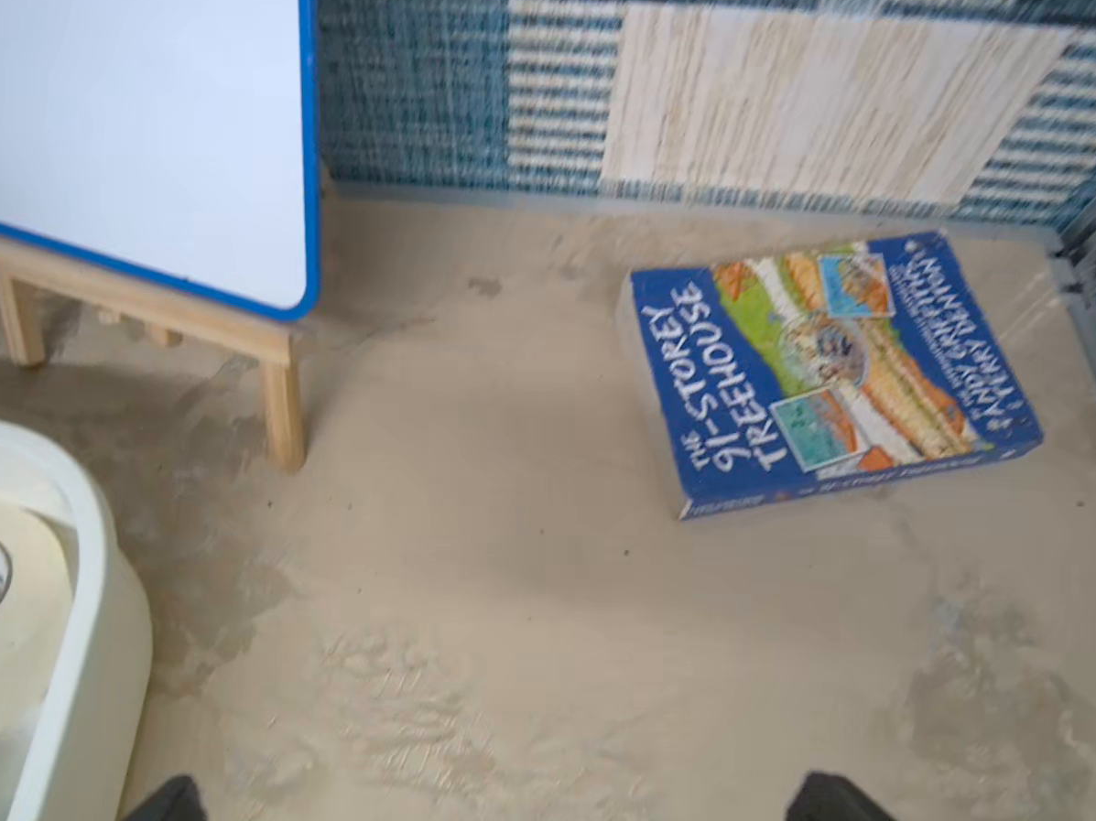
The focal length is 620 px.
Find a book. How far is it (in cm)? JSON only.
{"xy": [824, 368], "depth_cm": 33.9}
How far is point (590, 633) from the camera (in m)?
0.304
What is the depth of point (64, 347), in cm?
38.3
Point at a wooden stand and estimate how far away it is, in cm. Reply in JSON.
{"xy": [18, 265], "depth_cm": 29.8}
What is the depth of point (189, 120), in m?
0.260
